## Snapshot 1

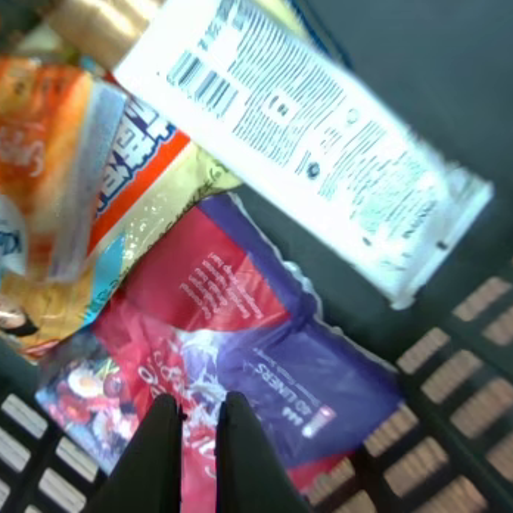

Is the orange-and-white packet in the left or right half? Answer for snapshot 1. Left.
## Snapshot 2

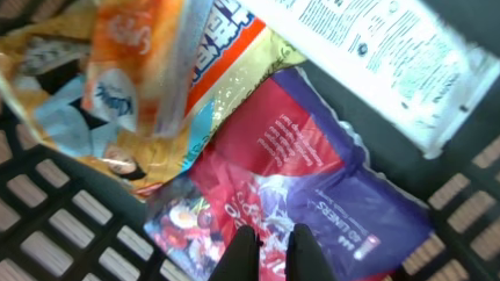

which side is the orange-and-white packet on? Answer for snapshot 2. Left.
